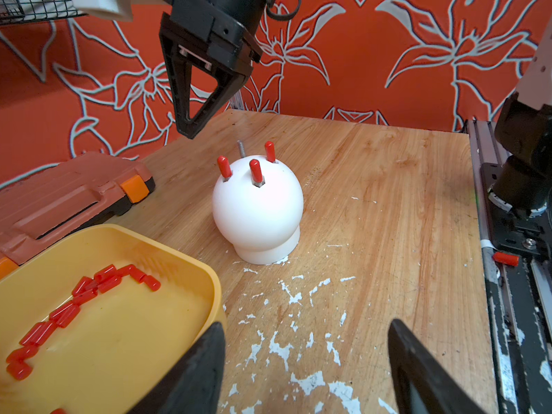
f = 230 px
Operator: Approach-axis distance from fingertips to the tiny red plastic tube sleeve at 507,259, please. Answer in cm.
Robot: about 16.2 centimetres
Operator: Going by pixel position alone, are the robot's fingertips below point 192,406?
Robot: no
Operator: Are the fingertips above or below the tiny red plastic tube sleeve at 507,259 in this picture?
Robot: below
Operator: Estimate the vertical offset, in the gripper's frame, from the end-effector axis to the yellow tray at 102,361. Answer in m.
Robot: 0.159 metres down
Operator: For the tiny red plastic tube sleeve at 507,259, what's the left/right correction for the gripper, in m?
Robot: 0.252 metres right
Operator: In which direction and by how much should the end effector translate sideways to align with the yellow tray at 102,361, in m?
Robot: 0.207 metres left
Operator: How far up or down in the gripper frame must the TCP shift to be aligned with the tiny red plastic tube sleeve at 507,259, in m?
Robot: 0.102 metres down
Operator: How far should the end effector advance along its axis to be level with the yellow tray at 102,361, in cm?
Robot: about 8.1 centimetres
